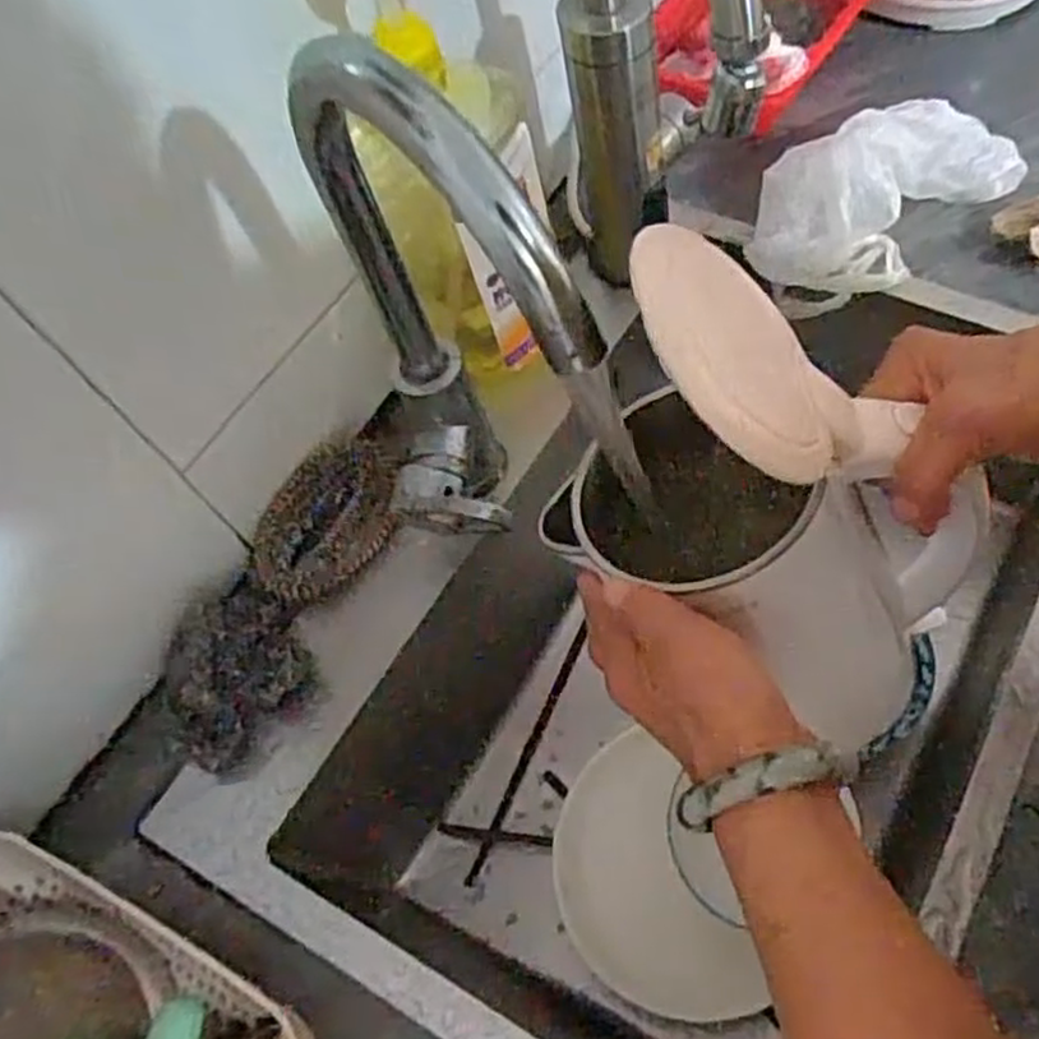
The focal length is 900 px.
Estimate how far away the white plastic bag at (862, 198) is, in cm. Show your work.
Edges: (766, 278), (970, 115)
Actual size: about 19.6 cm
Apparent size = sqrt((970 - 766)^2 + (278 - 115)^2) = 261 px
Distance = focal length * actual size / apparent size = 900 * 19.6 / 261 = 67.6 cm
